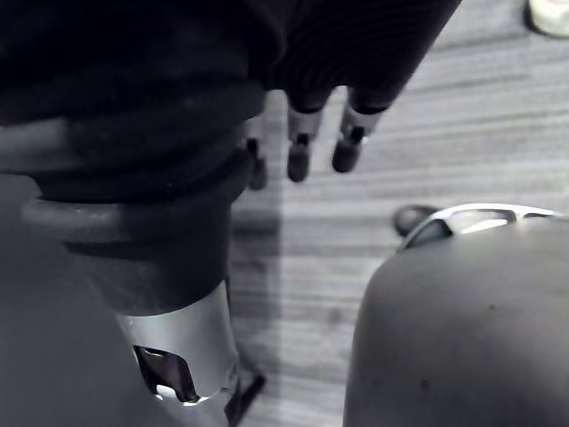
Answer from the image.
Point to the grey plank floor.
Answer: column 479, row 125
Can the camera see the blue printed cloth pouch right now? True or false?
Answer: false
